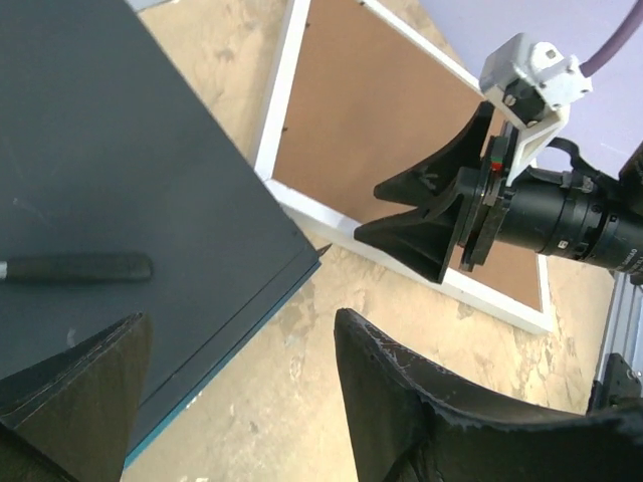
Q1. Is the brown backing board at (382, 104) inside 0.96 metres of the manipulator's finger tips? Write 1 for yes and 0 for no.
A1. 1

